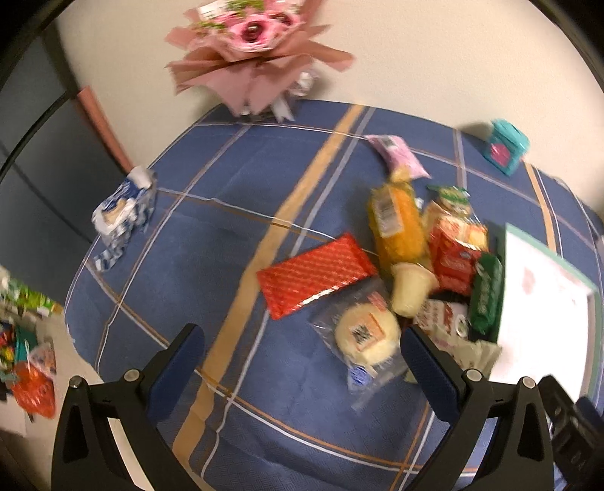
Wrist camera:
How far away does the pale round bun at pixel x=368, y=334 sit from the point where this was shot?
Answer: 174 millimetres
Check whether the blue checked tablecloth at pixel x=211, y=234 lies at a greater depth than the red patterned packet at pixel x=315, y=280.
Answer: yes
From the camera, how far is the cream cup at pixel x=409, y=290?
Answer: 180 millimetres
Which is farther out, the surface at x=247, y=199 or the surface at x=310, y=133?
Answer: the surface at x=310, y=133
How far away does the surface at x=195, y=167 sit from the point where this was shot?
Answer: 401 millimetres
